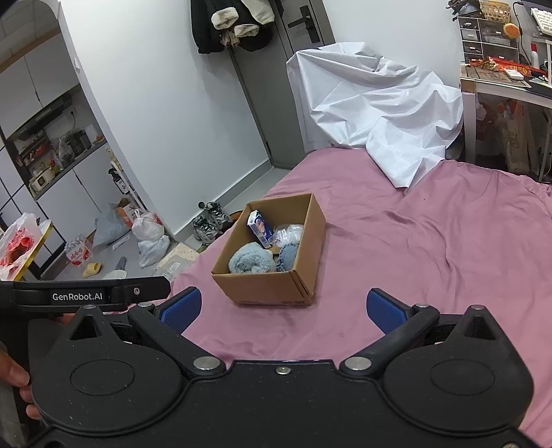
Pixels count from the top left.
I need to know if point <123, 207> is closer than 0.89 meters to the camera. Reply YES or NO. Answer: NO
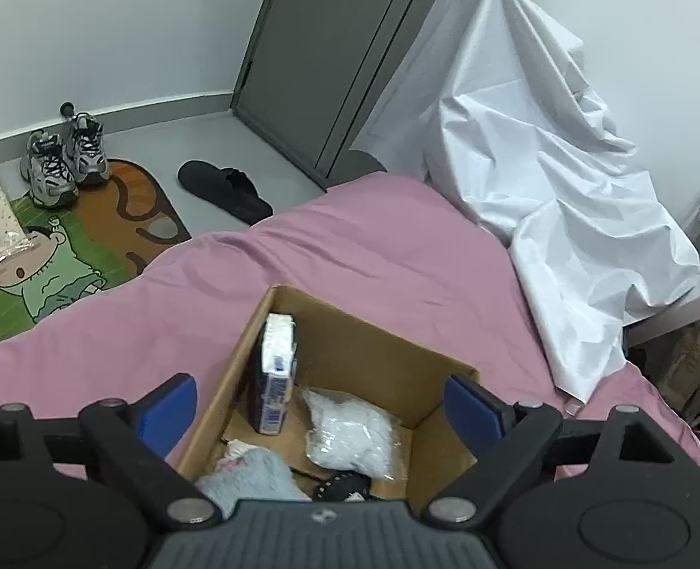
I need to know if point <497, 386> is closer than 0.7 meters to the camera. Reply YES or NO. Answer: YES
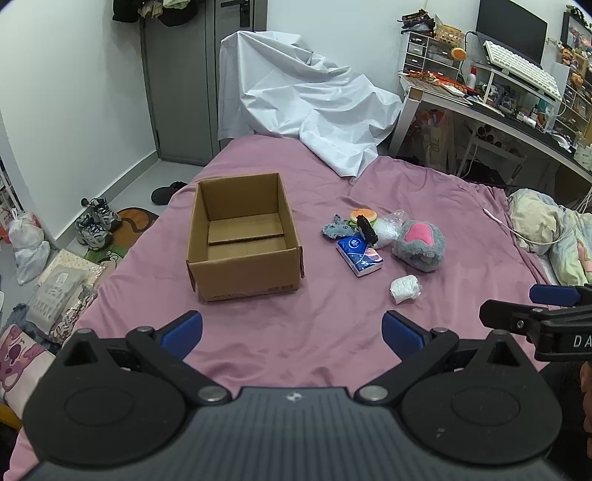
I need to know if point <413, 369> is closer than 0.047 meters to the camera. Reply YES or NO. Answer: NO
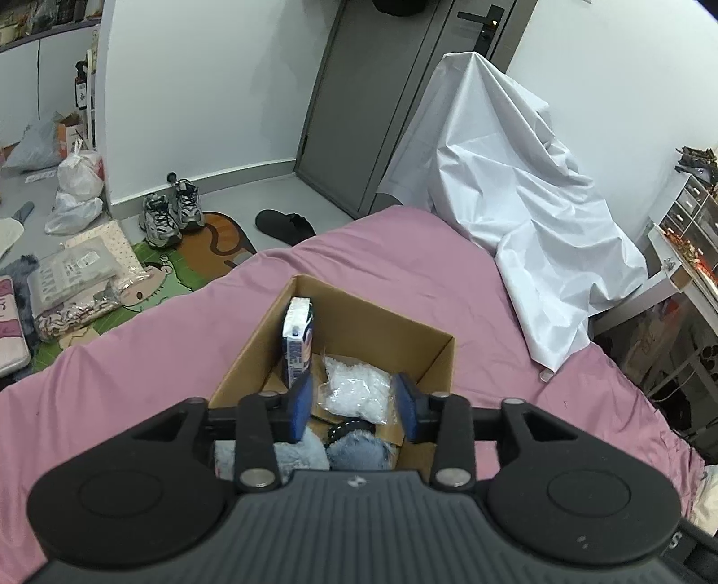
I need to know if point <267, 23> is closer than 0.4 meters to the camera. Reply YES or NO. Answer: NO
